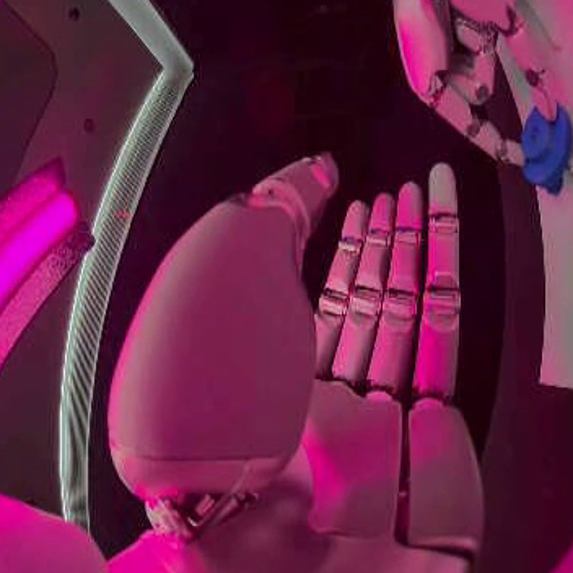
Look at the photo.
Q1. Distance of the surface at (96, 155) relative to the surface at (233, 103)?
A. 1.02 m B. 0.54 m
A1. A

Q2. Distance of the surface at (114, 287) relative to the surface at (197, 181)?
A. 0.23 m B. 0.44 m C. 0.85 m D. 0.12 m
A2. C

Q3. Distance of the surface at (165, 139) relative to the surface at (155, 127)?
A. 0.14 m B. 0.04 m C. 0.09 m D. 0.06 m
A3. A

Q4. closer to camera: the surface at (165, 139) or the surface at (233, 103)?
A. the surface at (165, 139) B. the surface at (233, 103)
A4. B

